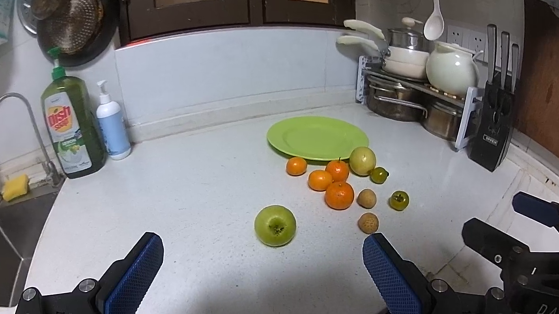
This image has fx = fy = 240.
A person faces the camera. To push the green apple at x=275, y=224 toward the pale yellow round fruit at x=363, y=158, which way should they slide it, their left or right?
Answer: left
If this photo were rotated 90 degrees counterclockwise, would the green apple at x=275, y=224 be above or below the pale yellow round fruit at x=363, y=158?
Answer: below
